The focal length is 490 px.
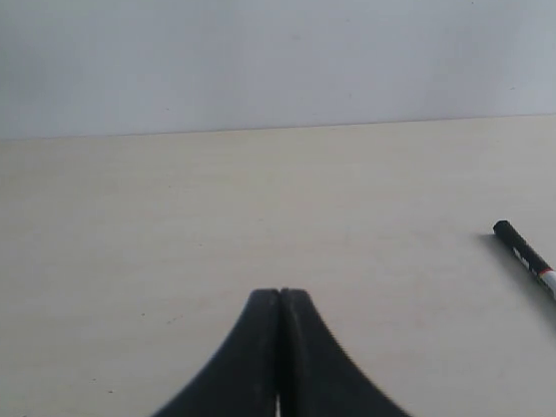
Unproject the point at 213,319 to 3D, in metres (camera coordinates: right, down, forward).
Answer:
(-0.050, 0.085, 0.379)

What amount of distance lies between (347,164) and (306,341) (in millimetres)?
520

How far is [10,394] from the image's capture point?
0.323 metres

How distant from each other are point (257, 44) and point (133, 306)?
1.224ft

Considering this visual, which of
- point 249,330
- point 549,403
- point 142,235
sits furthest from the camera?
point 142,235

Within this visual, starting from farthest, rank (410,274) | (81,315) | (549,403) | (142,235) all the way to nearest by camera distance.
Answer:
(142,235), (410,274), (81,315), (549,403)

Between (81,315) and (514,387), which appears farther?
(81,315)

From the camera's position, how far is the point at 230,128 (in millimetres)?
679

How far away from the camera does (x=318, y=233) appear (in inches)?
18.66

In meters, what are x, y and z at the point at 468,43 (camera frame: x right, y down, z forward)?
(0.254, -0.220, 0.653)

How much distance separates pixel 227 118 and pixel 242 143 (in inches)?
1.92

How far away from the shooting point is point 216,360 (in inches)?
3.31

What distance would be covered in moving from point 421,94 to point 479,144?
10.7 centimetres

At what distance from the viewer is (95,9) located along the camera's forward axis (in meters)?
0.567

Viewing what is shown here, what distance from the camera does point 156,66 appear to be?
0.615m

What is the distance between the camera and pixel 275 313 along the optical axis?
0.333 feet

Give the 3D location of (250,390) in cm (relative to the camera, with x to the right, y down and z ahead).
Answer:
(-0.4, 2.7, 7.5)

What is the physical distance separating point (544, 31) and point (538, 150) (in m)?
0.165

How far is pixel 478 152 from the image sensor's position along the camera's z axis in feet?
2.058

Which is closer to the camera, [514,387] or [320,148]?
[514,387]

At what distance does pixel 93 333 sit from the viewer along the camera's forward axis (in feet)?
1.202

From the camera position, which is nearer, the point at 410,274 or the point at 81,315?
the point at 81,315

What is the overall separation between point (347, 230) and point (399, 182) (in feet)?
0.395
